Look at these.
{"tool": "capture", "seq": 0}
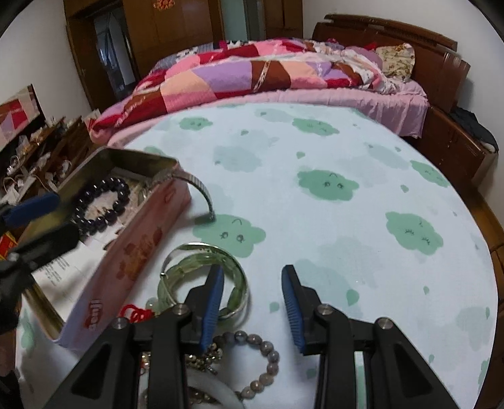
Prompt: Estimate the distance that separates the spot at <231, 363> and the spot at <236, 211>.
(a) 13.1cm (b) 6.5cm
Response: a

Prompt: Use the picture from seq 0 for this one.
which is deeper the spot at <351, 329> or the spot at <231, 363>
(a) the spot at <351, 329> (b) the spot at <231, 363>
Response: b

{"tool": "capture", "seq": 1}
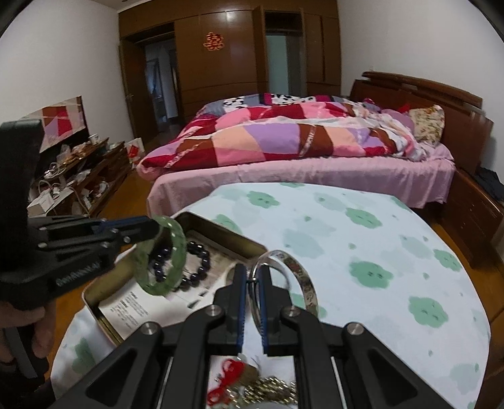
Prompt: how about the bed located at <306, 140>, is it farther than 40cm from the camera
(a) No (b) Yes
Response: b

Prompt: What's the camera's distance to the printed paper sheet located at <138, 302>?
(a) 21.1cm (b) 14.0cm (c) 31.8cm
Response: a

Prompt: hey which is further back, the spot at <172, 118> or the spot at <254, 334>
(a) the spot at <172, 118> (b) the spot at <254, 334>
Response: a

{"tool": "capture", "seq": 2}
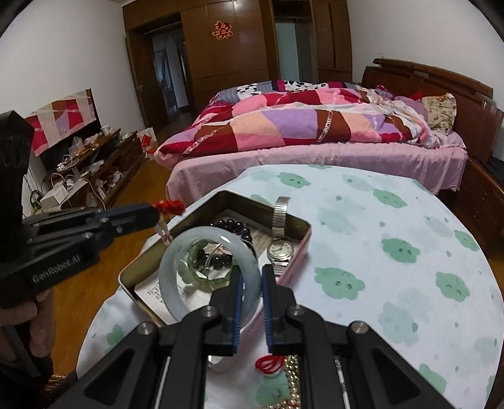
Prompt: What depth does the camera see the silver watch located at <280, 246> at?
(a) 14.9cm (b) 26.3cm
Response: b

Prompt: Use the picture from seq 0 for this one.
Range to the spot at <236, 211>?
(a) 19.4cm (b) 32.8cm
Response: a

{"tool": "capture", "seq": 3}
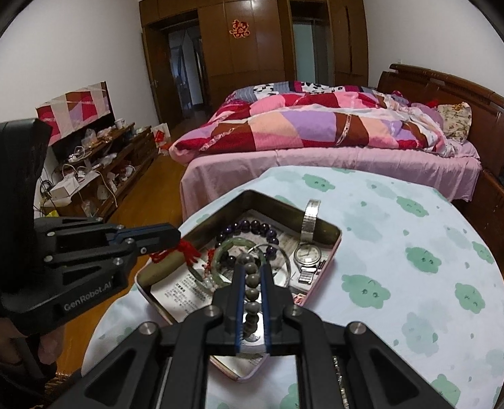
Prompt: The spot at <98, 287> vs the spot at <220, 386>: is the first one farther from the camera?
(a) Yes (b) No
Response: b

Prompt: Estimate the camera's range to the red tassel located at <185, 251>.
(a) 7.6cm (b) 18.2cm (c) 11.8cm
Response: b

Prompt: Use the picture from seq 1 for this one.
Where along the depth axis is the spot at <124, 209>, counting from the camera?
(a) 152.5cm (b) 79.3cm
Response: a

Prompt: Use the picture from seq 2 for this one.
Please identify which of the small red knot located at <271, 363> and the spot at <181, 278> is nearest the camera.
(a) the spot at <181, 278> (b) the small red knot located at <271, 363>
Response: b

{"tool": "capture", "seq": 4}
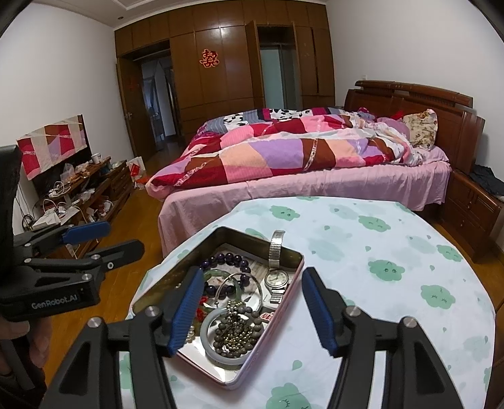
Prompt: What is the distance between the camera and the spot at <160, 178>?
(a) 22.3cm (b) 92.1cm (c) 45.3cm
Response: b

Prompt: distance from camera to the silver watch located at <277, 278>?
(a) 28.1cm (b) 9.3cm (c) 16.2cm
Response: a

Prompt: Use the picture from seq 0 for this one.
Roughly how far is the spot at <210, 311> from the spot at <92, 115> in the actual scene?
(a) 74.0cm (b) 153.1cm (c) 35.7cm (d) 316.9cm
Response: d

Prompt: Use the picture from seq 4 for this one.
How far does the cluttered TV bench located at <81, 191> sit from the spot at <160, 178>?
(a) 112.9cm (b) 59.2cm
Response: a

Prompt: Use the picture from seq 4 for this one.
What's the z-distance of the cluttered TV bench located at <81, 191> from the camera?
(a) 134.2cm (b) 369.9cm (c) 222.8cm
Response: a

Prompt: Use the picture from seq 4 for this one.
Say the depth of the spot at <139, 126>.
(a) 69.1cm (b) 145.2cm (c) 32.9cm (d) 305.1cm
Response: d

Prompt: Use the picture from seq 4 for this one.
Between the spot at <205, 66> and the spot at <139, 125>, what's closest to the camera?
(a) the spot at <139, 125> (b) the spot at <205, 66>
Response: b

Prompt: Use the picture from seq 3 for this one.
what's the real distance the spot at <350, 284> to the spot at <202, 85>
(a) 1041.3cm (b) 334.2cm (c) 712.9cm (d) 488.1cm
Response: d

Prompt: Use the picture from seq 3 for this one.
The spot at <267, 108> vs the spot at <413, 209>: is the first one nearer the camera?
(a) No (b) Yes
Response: a

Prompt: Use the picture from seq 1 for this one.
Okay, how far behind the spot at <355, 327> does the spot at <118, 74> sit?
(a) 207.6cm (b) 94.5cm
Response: a

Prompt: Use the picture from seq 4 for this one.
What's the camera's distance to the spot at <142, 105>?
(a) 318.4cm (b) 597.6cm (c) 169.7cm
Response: a

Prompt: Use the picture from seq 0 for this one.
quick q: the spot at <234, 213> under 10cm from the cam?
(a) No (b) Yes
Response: a

